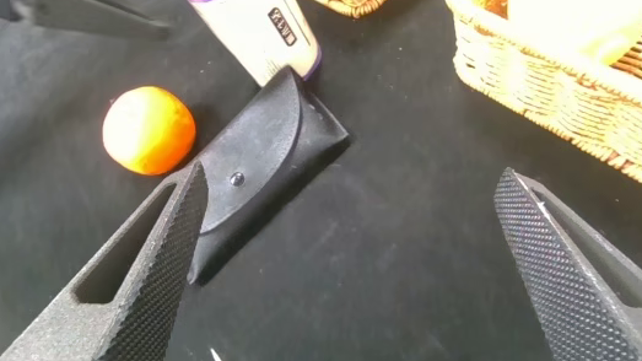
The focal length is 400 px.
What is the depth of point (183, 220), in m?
0.115
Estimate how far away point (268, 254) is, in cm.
28.7
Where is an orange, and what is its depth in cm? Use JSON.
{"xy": [147, 123], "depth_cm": 32.1}
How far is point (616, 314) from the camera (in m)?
0.070
